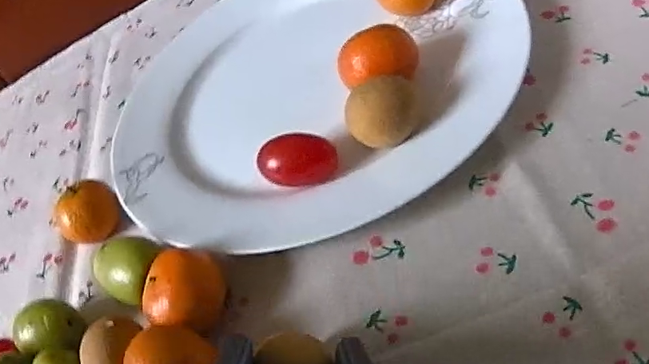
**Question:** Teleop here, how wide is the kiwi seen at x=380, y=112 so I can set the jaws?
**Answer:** roughly 0.027 m

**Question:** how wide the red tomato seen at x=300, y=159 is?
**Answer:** roughly 0.020 m

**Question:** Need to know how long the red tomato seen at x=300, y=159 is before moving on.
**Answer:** roughly 0.031 m

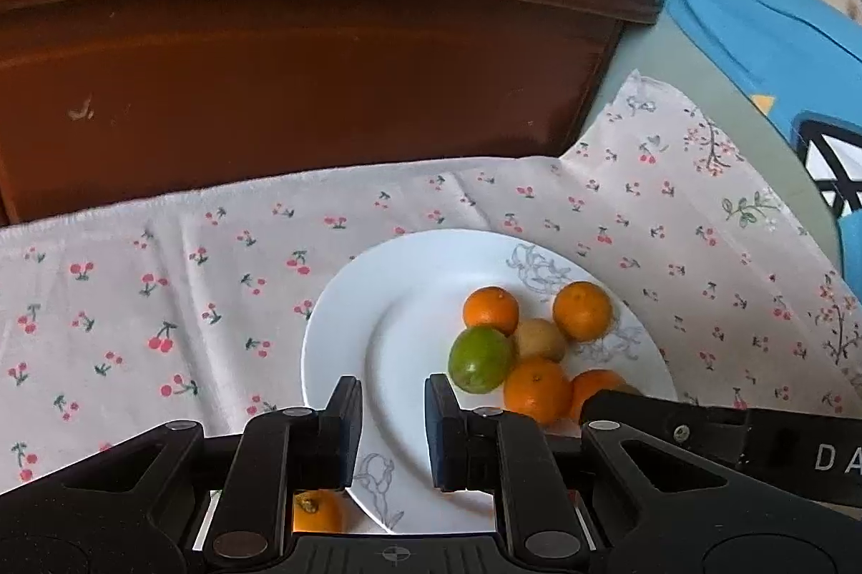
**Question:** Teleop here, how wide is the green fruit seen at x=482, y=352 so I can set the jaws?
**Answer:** roughly 0.030 m

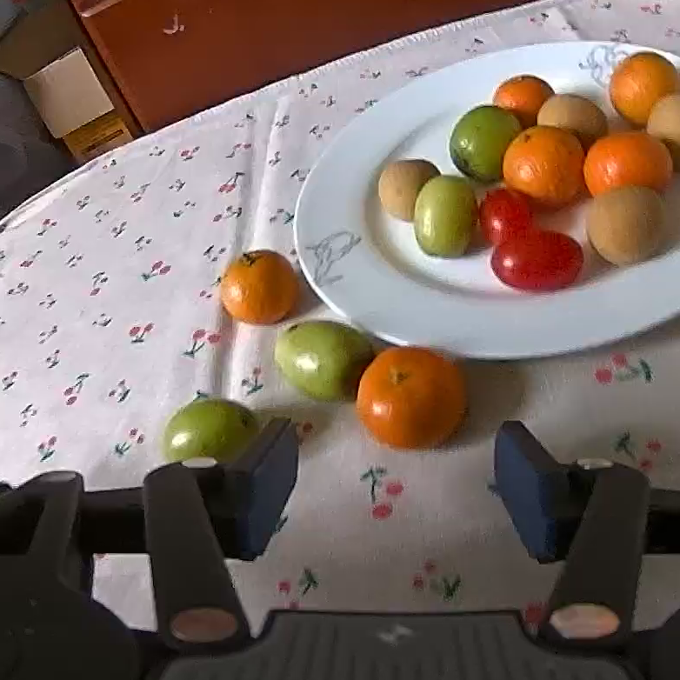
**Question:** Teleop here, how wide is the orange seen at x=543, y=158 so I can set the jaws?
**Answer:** roughly 0.030 m

